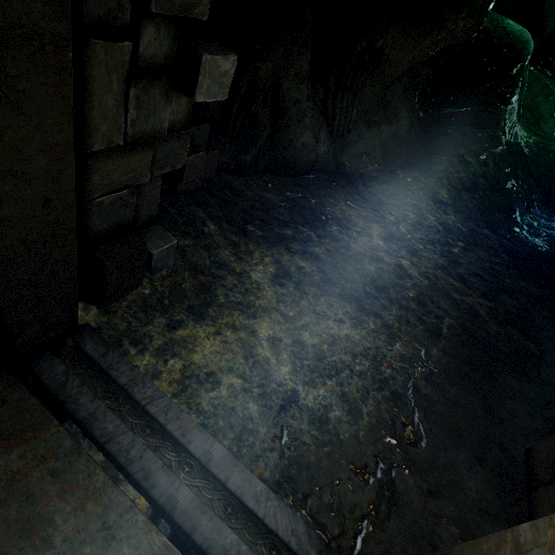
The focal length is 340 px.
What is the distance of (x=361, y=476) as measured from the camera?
2.66 m

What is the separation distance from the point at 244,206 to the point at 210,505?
366 cm

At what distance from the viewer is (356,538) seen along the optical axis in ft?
7.74

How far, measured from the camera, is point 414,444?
3006 mm

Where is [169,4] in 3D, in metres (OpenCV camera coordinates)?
(-0.60, -1.51, 1.77)

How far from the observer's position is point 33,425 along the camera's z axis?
205cm

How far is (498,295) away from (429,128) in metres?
6.72

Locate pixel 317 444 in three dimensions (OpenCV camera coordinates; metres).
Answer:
(0.29, 1.25, 2.71)

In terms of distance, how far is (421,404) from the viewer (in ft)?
10.9

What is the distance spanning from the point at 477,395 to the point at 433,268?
7.15ft

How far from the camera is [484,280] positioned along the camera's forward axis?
5602 mm

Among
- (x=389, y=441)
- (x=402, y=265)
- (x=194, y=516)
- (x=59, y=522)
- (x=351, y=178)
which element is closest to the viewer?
(x=59, y=522)

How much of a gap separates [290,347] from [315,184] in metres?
4.24

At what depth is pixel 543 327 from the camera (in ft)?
16.3

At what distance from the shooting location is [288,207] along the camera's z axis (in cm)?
539

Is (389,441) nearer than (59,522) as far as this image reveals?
No

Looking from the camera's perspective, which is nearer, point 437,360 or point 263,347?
point 263,347

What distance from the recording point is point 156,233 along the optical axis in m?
3.10

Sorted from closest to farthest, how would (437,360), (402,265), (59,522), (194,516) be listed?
1. (59,522)
2. (194,516)
3. (437,360)
4. (402,265)

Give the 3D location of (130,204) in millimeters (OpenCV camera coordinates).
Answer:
(-1149, -575, 2571)

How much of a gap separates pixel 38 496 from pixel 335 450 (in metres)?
1.93

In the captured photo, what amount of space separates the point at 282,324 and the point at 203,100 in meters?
2.12
